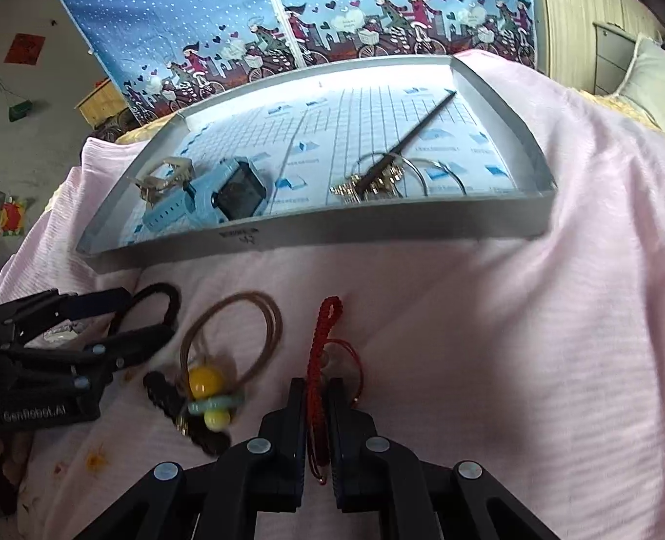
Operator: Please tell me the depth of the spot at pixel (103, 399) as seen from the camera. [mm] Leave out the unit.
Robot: 117
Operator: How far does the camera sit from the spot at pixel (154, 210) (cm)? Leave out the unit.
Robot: 21
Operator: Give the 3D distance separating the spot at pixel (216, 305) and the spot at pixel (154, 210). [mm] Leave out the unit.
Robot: 118
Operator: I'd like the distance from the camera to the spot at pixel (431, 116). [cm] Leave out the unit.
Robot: 22
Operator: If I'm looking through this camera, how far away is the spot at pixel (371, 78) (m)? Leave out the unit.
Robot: 0.28
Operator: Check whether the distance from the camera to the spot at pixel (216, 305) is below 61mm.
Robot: no
